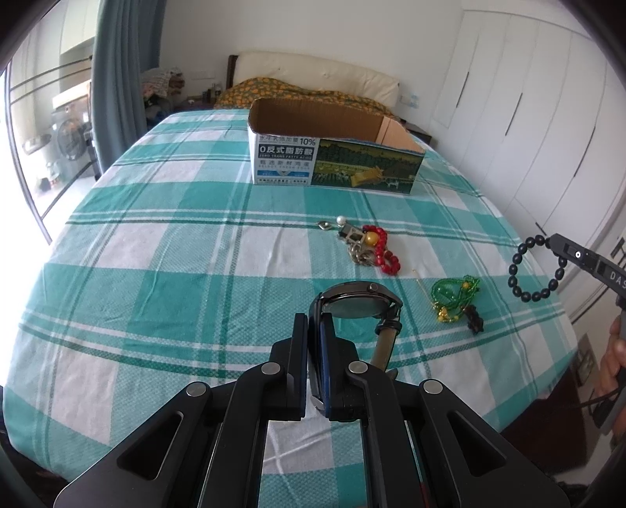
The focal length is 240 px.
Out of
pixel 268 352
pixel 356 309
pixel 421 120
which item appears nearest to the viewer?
pixel 356 309

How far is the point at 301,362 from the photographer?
0.083 metres

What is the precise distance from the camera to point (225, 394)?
70 millimetres

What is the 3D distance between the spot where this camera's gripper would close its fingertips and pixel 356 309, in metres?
0.026

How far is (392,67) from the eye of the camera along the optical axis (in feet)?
6.185

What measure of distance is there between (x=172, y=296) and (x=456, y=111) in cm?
298.7

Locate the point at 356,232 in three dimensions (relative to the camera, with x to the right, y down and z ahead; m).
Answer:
(0.053, -0.031, 0.280)

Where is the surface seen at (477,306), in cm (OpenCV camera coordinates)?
(21.0, 6.0, 24.8)

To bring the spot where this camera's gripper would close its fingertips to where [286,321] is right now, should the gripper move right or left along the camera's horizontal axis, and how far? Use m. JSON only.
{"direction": "left", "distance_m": 0.020}

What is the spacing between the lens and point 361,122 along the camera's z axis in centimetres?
46.9

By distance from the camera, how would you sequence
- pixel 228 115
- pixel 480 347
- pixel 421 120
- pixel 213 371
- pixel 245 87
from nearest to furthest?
pixel 213 371, pixel 480 347, pixel 228 115, pixel 245 87, pixel 421 120

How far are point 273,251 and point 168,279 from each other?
11.3cm

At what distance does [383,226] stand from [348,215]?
0.050m

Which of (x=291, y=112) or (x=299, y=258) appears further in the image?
(x=291, y=112)

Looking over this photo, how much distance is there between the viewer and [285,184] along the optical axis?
34.8 centimetres

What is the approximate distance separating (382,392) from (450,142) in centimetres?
292.6

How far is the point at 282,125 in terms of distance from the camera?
0.449m

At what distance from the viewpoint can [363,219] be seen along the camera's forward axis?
323mm

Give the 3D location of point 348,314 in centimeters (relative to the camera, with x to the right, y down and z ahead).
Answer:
(2.2, 3.2, 13.5)

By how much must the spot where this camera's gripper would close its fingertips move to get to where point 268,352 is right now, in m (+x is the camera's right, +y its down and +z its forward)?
(-0.033, 0.039, 0.049)

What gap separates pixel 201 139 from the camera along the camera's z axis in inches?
17.19

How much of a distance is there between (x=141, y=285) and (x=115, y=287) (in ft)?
0.110

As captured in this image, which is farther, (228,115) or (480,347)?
(228,115)

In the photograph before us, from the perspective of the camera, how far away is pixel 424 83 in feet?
6.645

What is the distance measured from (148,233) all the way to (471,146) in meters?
2.682

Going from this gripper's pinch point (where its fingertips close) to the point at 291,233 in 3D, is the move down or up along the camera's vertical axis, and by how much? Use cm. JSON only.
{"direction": "up", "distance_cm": 6.5}

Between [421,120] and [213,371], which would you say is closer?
[213,371]
